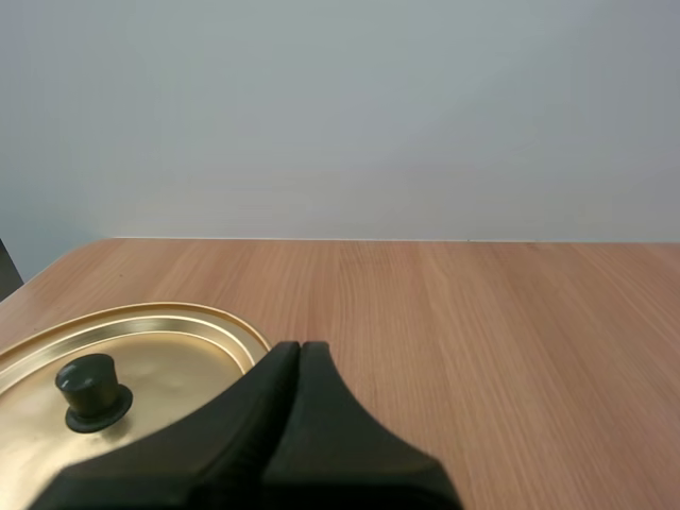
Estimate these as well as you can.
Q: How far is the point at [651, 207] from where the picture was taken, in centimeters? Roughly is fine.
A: The distance between the lens and the point at [651, 207] is 47 cm.
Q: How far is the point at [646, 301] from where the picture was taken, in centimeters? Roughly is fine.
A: The distance between the lens and the point at [646, 301] is 39 cm.
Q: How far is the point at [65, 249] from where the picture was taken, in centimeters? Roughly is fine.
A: The distance between the lens and the point at [65, 249] is 53 cm.
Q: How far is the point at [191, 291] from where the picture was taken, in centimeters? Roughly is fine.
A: The distance between the lens and the point at [191, 291] is 41 cm.
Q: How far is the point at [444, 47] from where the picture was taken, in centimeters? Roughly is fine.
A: The distance between the lens and the point at [444, 47] is 39 cm.
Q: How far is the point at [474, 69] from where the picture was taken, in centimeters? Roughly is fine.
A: The distance between the lens and the point at [474, 69] is 40 cm.
